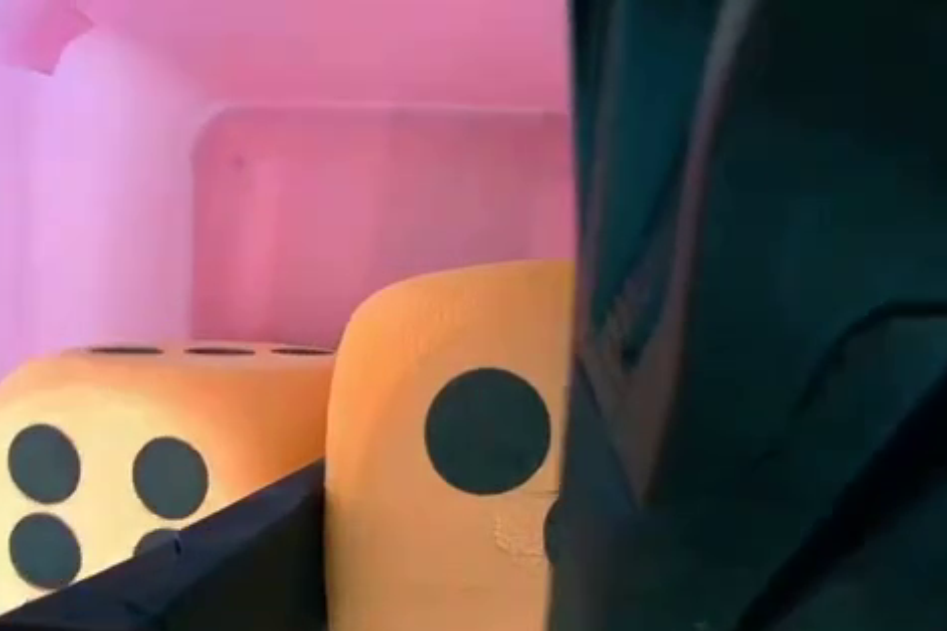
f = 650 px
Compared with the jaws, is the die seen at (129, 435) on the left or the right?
Left

